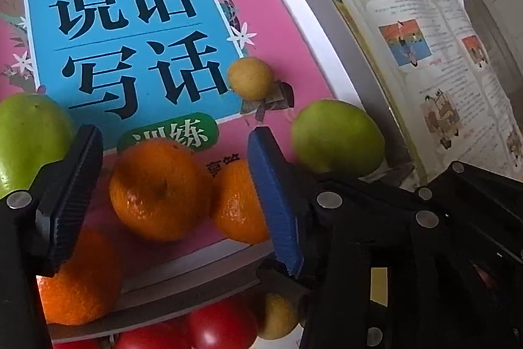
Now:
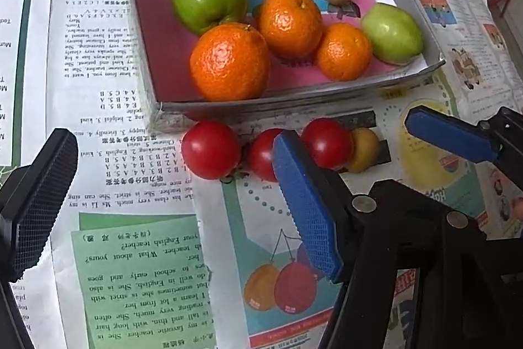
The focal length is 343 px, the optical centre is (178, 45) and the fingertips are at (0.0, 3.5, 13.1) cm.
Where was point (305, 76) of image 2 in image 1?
[196, 244]
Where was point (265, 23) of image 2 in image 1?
[118, 199]
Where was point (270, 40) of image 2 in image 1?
[126, 223]
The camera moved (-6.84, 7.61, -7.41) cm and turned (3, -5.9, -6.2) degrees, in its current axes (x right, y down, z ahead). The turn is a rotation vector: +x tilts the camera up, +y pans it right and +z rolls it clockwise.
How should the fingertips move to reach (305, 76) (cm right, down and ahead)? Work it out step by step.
Match in image 1: (196, 244)
Lens distortion: large, but it mostly cancels out here
Corrected for the turn = (196, 244) rotated by (-3, 5.9, 6.2) degrees = (209, 273)
Parallax in y = 273 - 76 = 197 px
Pixels from centre = 273 - 45 = 228 px
Depth = (focal length * move down - pixels from centre * move ahead) / parallax = (343 * 7.61 - 228 * (-7.41)) / 197 = (2610.23 - (-1689.48)) / 197 = 4299.71 / 197 = 21.8 cm
Right of the camera ≈ 8.5 cm
Down from the camera ≈ 2.1 cm
From the fingertips = (right, down, depth) - fingertips = (8.5, 2.1, 21.8) - (0.0, 3.5, 13.1) = (8.5, -1.4, 8.7) cm
Is that point where the fingertips would close? no
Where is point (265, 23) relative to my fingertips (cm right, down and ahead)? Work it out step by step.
Match in image 1: (118, 199)
Lens distortion: large, but it mostly cancels out here
Corrected for the turn = (118, 199) rotated by (-3, 5.9, 6.2) degrees = (135, 213)
Parallax in y = 213 - 23 = 190 px
Pixels from centre = 213 - 45 = 168 px
Depth = (focal length * move down - pixels from centre * move ahead) / parallax = (343 * 7.61 - 168 * (-7.41)) / 190 = (2610.23 - (-1244.88)) / 190 = 3855.11 / 190 = 20.3 cm
Right of the camera ≈ 5.3 cm
Down from the camera ≈ -1.3 cm
From the fingertips = (right, down, depth) - fingertips = (5.3, -1.3, 20.3) - (0.0, 3.5, 13.1) = (5.3, -4.8, 7.2) cm
Is that point where the fingertips would close? no
